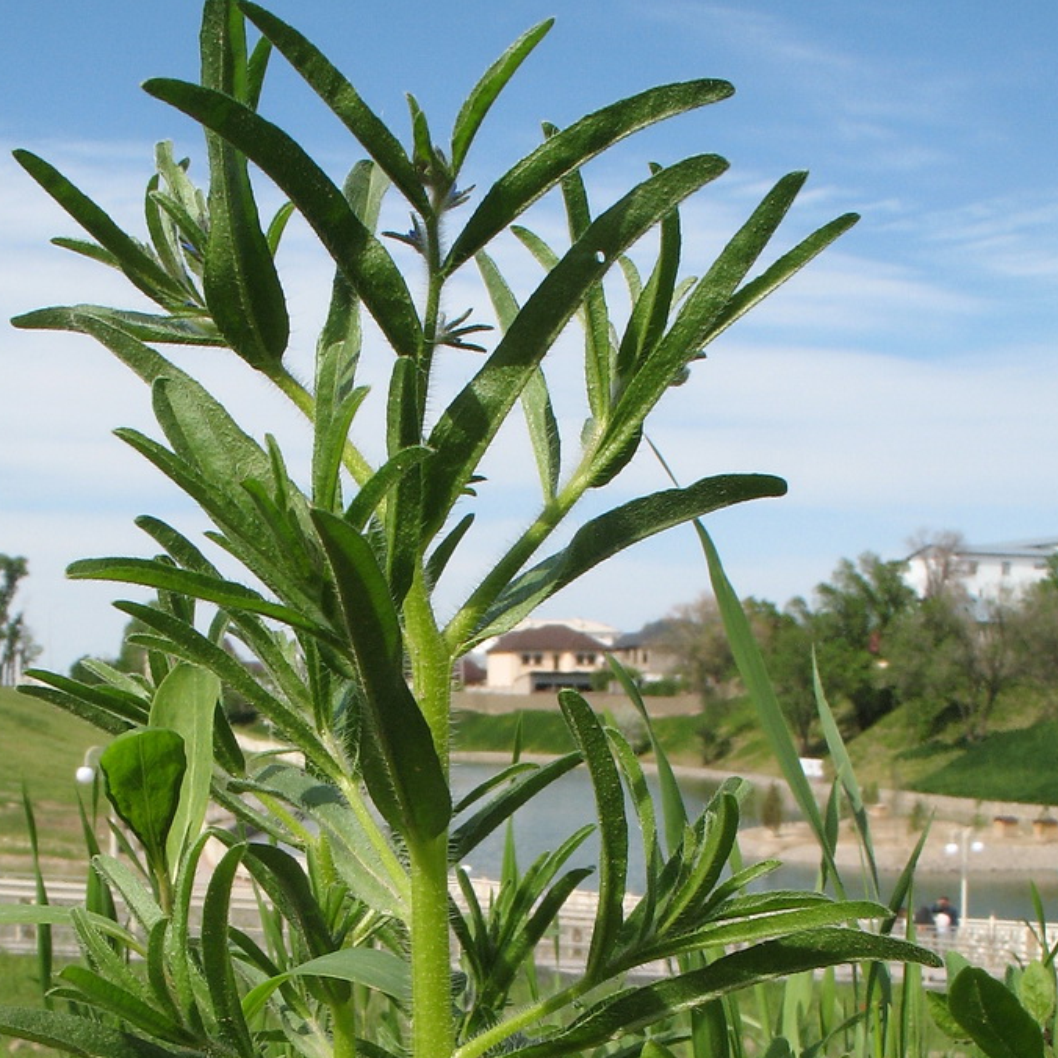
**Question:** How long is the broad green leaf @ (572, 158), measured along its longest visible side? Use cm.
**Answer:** approx. 5.9 centimetres

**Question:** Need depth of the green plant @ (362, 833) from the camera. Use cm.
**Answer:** approx. 38.9 centimetres

